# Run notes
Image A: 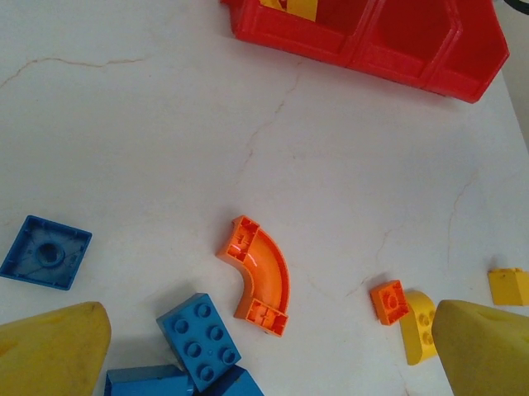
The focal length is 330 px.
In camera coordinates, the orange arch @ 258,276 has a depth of 9.3 in.
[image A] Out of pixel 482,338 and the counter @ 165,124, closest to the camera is pixel 482,338.
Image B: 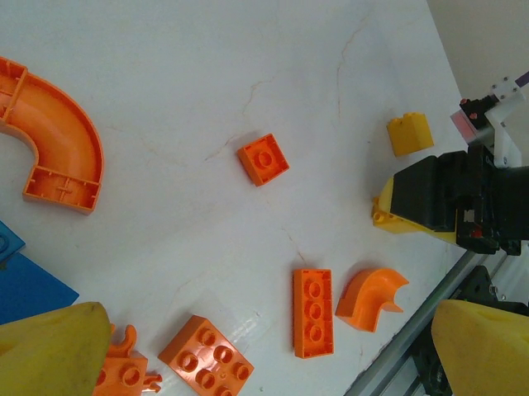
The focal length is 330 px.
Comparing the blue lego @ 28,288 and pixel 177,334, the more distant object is pixel 177,334.
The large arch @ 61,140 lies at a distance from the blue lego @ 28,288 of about 3.1 in.
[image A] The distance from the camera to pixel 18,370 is 2.5 in.
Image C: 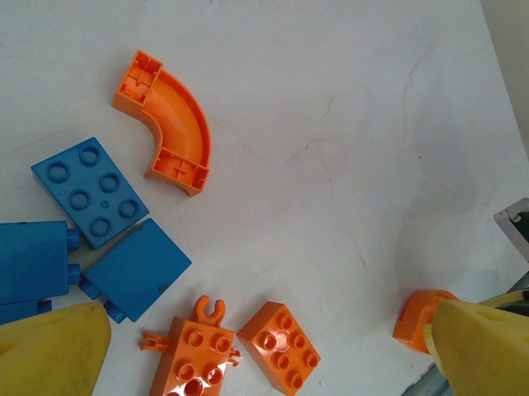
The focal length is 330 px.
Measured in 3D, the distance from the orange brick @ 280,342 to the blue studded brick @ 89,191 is 5.5 in.
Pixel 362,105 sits 12.3 in from the camera.
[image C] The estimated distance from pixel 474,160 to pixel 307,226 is 11.8 in.
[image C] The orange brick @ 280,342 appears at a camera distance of 7.8 in.
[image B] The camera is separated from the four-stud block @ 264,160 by 10.0 in.
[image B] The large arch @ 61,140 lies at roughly 6.8 in from the camera.
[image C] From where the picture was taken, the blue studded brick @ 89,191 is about 6.2 in away.
